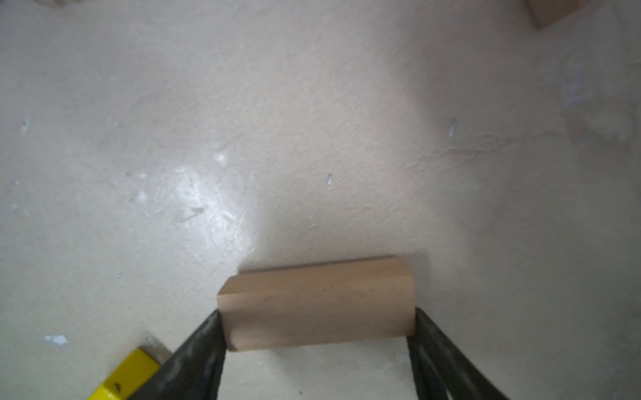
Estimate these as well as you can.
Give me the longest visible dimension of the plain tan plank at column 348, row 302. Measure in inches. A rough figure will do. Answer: 3 in
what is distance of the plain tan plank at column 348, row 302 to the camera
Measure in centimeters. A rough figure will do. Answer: 9 cm
